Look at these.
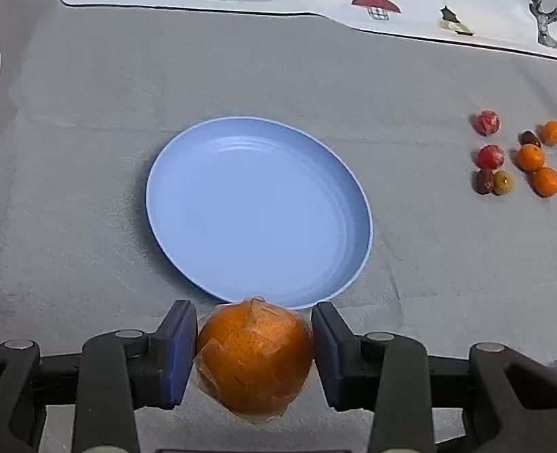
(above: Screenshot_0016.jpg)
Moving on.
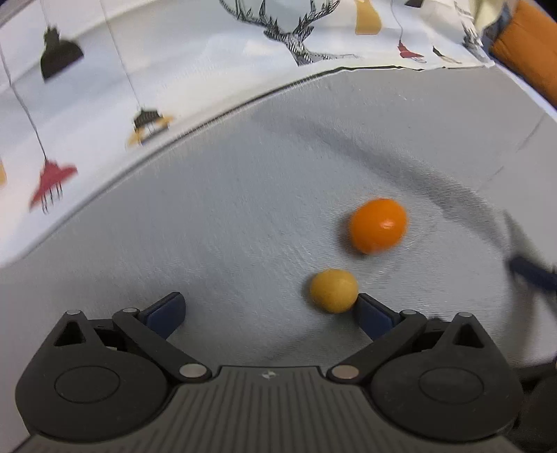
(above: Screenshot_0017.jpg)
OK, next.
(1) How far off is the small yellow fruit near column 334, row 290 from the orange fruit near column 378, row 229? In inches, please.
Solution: 1.8
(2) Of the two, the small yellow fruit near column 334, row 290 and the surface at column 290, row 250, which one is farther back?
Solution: surface at column 290, row 250
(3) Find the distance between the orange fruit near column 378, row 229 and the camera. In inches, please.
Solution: 5.7
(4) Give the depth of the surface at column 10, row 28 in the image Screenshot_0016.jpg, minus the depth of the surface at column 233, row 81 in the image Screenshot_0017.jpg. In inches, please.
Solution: 5.1
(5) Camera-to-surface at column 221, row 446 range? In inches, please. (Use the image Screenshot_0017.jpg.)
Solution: 1.4
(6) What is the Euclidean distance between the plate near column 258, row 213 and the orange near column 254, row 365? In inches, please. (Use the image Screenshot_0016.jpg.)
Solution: 12.9
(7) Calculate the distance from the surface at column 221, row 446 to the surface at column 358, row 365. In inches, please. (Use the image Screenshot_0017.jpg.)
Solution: 1.7
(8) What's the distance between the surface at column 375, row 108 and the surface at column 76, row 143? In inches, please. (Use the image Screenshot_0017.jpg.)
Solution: 13.1
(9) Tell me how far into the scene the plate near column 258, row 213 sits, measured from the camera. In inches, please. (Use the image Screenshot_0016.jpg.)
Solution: 17.6
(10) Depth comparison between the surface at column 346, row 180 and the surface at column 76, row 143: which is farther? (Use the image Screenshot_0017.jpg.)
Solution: surface at column 76, row 143
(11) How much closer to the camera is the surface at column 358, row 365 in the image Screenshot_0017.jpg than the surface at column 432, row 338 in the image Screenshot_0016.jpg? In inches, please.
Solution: 14.3
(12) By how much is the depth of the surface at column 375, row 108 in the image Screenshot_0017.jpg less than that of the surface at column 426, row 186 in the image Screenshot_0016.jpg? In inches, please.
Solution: 11.7
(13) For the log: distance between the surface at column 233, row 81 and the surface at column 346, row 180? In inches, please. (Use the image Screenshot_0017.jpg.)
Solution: 7.3
